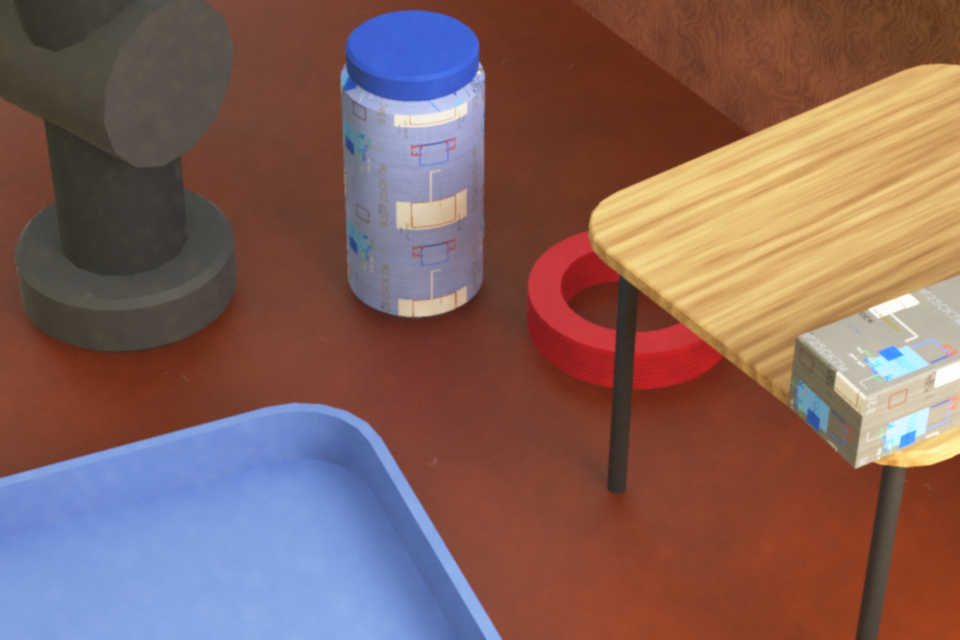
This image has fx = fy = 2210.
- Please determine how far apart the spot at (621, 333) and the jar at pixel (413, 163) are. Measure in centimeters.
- 16.5 cm.
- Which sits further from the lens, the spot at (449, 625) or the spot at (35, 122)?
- The spot at (35, 122).
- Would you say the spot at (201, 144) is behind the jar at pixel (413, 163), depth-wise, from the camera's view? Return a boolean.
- True
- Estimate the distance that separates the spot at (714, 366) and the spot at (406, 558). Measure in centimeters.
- 21.6 cm.
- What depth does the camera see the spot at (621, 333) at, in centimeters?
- 101.9 cm.
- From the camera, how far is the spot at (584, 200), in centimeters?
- 127.6 cm.
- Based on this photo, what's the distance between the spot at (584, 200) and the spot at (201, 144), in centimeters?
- 23.3 cm.
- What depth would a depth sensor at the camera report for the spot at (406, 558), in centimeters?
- 104.0 cm.
